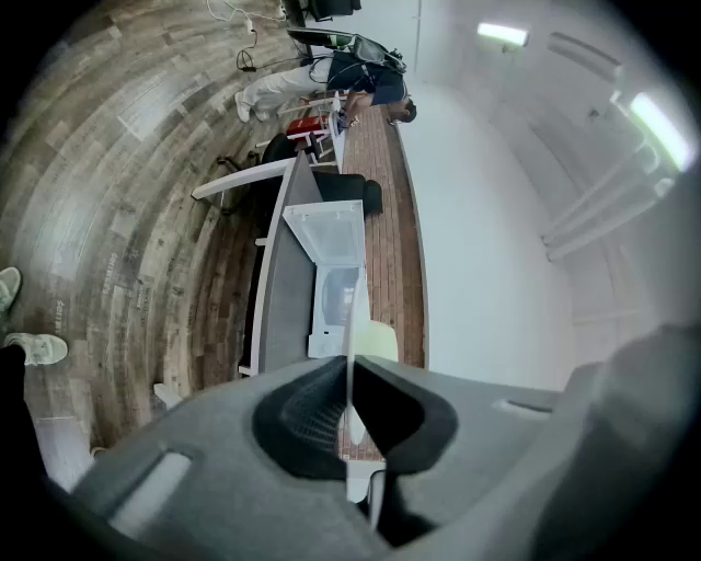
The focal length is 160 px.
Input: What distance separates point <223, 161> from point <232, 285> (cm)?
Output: I'd say 94.9 cm.
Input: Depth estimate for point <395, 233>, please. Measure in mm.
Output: 1352 mm or so.
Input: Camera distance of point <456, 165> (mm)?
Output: Depth: 1346 mm.
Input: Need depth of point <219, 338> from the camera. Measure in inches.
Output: Close to 38.5 in.
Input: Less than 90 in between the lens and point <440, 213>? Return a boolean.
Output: True
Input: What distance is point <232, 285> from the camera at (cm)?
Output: About 113.9 cm.
